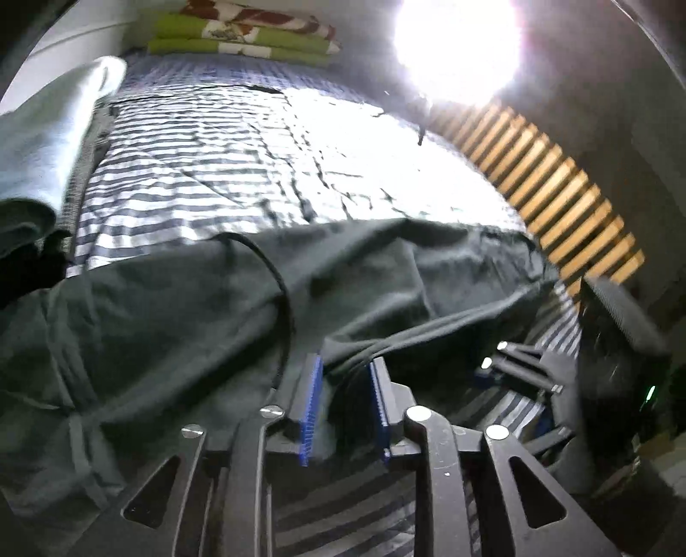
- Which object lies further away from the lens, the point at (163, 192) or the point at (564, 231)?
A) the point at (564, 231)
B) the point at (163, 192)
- A)
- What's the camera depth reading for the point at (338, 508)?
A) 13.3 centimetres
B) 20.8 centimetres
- A)
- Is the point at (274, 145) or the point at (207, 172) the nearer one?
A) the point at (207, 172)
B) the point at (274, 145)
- A)
